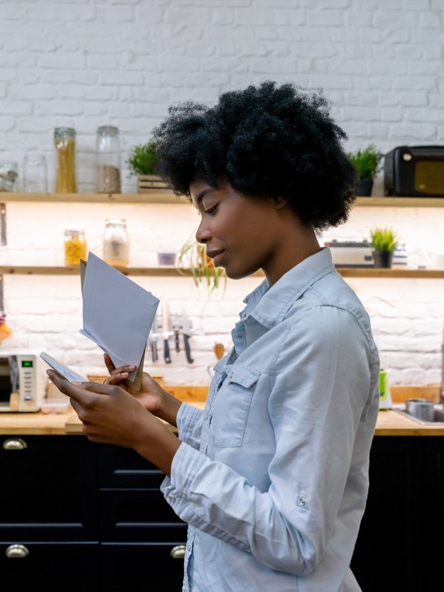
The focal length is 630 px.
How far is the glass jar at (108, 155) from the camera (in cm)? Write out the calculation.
Opposite edges: (108, 125), (108, 194)
Real span ≈ 32.7 cm
Apparent span = 194 - 125 = 69 px
Depth = focal length · real span / apparent span = 630 · 32.7 / 69 = 298.6 cm
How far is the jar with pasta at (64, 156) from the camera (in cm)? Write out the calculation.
Opposite edges: (64, 126), (65, 193)
Real span ≈ 31.0 cm
Apparent span = √((65 - 64)² + (193 - 126)²) = 67 px
Depth = focal length · real span / apparent span = 630 · 31.0 / 67 = 291.5 cm
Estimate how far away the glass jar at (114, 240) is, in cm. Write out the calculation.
Opposite edges: (115, 219), (115, 267)
Real span ≈ 22.5 cm
Apparent span = 267 - 219 = 48 px
Depth = focal length · real span / apparent span = 630 · 22.5 / 48 = 295.3 cm
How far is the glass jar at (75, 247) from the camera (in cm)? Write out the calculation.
Opposite edges: (75, 228), (76, 265)
Real span ≈ 17.4 cm
Apparent span = √((76 - 75)² + (265 - 228)²) = 37 px
Depth = focal length · real span / apparent span = 630 · 17.4 / 37 = 296.3 cm
